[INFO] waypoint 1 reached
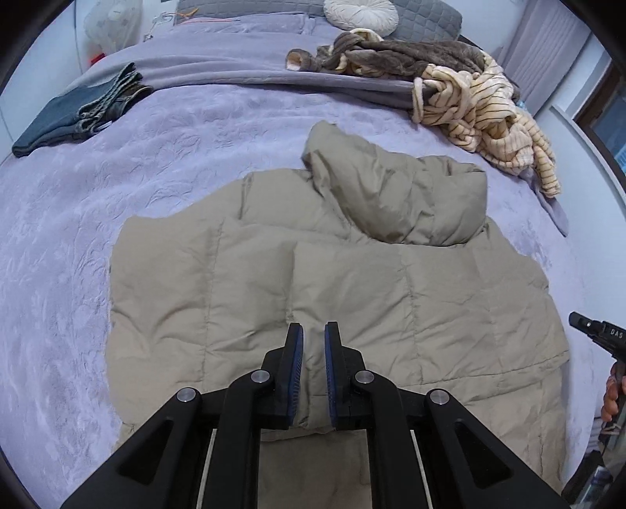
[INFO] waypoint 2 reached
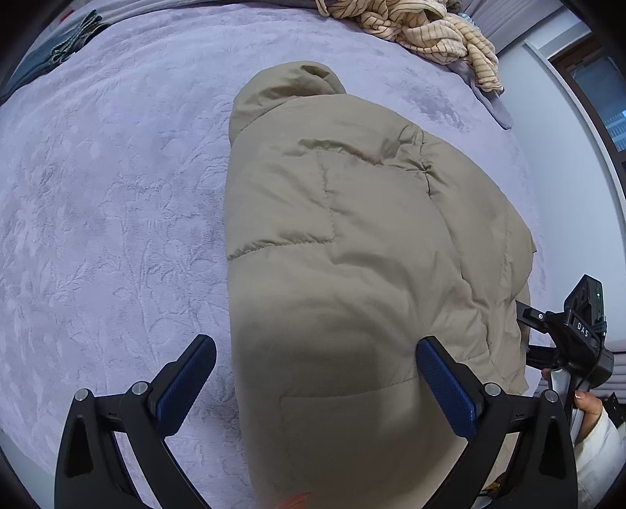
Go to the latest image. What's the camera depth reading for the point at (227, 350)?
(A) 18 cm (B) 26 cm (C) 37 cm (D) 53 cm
A
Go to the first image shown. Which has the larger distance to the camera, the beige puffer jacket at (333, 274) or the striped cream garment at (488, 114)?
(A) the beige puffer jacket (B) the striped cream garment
B
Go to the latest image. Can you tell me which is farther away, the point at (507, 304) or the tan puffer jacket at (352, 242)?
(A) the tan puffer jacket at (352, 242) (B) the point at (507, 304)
B
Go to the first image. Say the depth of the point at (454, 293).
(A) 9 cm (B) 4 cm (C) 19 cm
C
